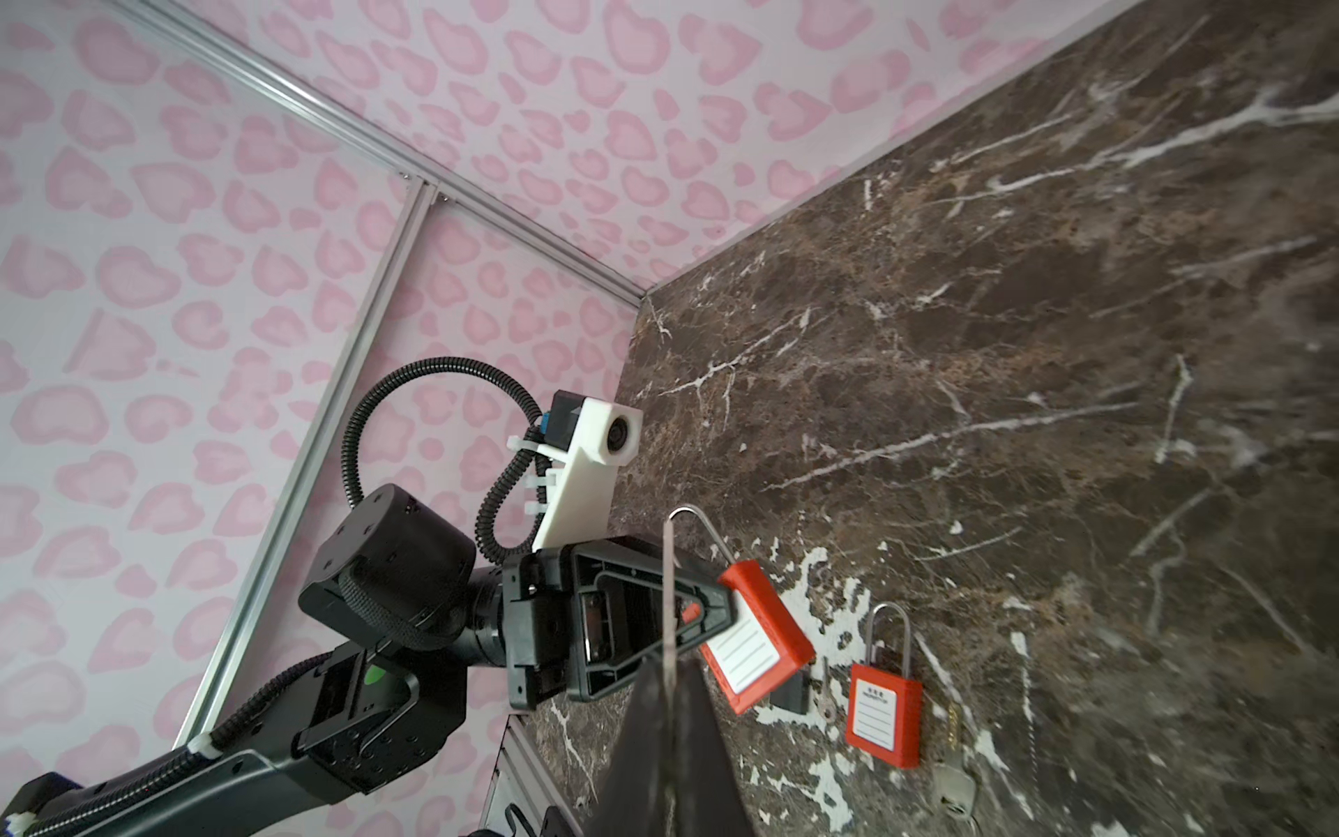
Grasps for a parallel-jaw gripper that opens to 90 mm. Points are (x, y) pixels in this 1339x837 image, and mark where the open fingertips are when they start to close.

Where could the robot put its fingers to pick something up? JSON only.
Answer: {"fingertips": [[838, 703], [953, 721]]}

